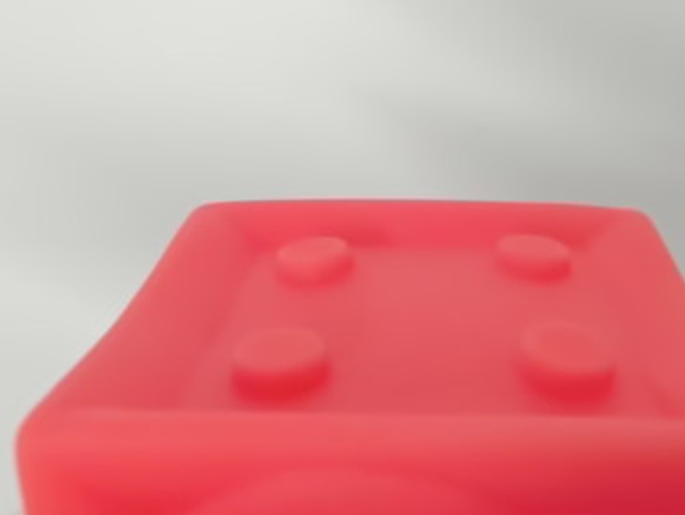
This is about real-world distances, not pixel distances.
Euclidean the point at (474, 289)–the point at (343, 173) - 124 mm
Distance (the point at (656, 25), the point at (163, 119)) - 109 mm
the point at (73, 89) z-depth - 210 mm
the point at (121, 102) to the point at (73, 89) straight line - 11 mm
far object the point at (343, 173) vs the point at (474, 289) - the point at (343, 173)
